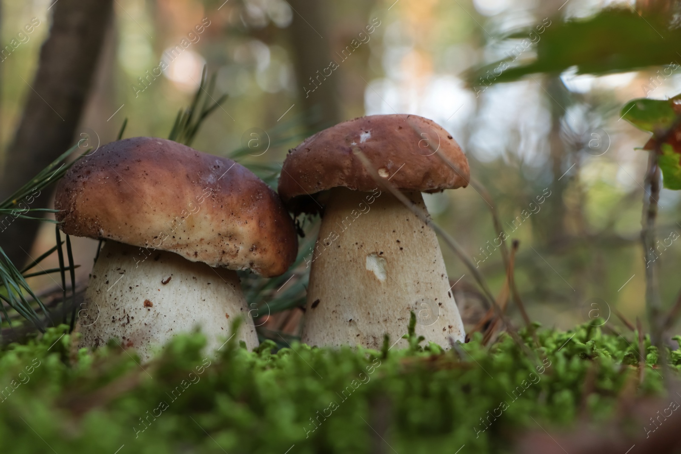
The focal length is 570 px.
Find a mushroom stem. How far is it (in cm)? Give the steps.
Position in the image: (159, 299)
Endpoints: (86, 294), (248, 309)
Apparent span = √((248 − 86)² + (309 − 294)²) = 163 px
Physical span ≈ 6.1 cm
Depth = focal length × physical span / apparent span = 570 × 6.1 / 163 = 21.3 cm
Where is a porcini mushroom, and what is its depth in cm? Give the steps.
Position in the image: (172, 239)
Endpoints: (55, 201), (278, 274)
Apparent span = √((278 − 55)² + (274 − 201)²) = 235 px
Physical span ≈ 8.5 cm
Depth = focal length × physical span / apparent span = 570 × 8.5 / 235 = 20.6 cm
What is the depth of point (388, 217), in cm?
23.6
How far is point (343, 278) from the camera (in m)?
0.23
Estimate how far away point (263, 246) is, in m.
0.21
